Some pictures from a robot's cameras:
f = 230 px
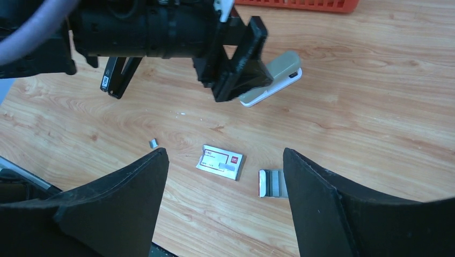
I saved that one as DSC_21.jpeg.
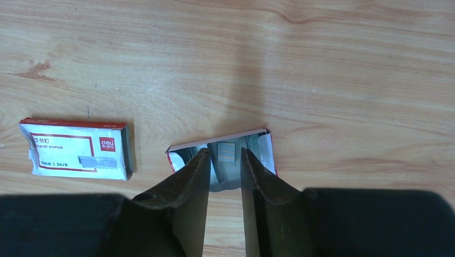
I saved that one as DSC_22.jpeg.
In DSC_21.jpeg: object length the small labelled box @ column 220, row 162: 67 millimeters
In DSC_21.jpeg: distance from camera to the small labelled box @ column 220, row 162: 350 millimeters
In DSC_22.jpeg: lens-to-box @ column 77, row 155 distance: 153 millimeters
